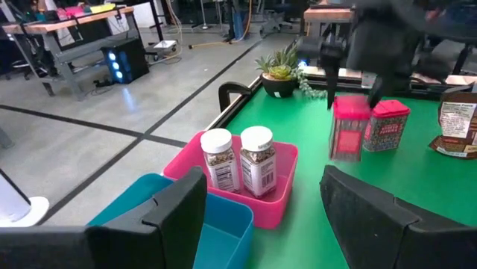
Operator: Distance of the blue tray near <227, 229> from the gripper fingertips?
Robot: 266 mm
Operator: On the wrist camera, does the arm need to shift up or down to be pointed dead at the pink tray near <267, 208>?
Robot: down
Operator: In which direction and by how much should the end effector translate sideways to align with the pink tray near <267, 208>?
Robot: right 24 mm
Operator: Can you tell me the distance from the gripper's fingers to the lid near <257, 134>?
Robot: 251 mm
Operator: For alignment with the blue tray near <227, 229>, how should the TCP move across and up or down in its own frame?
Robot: left 29 mm, down 188 mm
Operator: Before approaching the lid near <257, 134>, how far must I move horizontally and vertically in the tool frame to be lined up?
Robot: right 14 mm, down 65 mm
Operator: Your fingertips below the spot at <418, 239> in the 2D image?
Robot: no
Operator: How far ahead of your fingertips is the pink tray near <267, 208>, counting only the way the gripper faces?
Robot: 167 mm
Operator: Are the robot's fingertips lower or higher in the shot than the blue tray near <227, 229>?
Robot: higher
